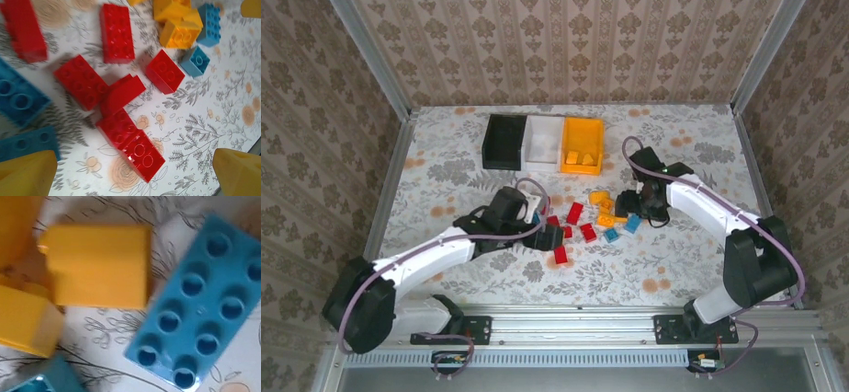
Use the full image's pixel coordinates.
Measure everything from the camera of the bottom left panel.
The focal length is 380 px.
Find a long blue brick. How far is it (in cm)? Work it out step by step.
Position in the image: (207, 314)
Endpoints: (161, 377), (249, 234)
Apparent size = √((249 - 161)² + (377 - 234)²) = 168 px
True size ≈ 6.2 cm
Depth = focal length · true size / apparent size = 380 · 6.2 / 168 = 14.0 cm
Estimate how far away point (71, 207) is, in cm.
15.4
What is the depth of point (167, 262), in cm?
15.4
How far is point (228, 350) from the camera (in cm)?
16.1
